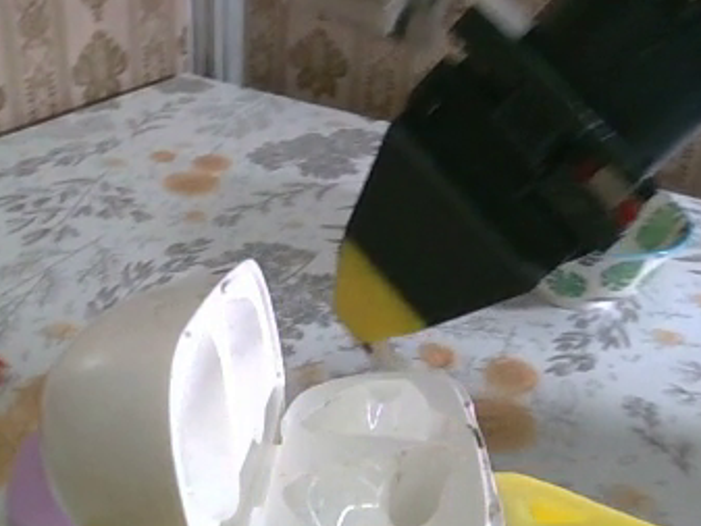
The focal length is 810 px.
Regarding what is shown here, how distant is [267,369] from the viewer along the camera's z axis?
8.1 centimetres

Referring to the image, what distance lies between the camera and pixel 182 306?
0.066 m

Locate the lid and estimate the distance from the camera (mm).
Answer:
(167, 418), 55 mm

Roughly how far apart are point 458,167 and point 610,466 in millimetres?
202

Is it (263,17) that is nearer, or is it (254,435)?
(254,435)

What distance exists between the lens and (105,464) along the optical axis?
5.7 centimetres

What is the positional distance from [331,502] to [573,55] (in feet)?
0.562

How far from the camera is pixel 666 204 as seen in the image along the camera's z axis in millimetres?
483

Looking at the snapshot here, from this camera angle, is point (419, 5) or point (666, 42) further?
point (419, 5)

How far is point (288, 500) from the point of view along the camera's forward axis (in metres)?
0.066

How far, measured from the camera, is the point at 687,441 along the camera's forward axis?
0.374 m

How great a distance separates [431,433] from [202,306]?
0.024 meters

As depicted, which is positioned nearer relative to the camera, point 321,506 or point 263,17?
point 321,506

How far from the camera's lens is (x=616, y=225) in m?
0.197

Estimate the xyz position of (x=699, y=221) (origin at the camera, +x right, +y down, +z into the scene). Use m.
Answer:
(0.260, -0.031, 0.591)

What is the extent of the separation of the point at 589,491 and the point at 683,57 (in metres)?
0.207

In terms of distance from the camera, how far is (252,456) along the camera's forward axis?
0.070 m

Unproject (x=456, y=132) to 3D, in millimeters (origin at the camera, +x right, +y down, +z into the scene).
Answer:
(29, -35, 215)
